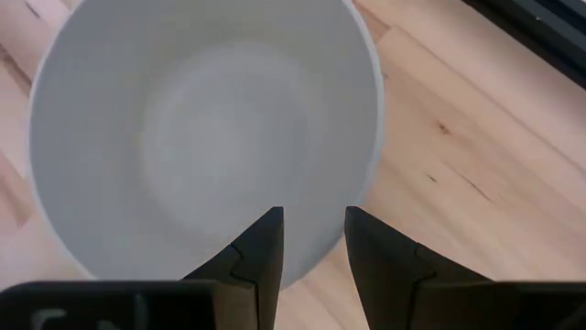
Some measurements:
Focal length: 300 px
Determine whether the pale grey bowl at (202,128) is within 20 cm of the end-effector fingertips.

Yes.

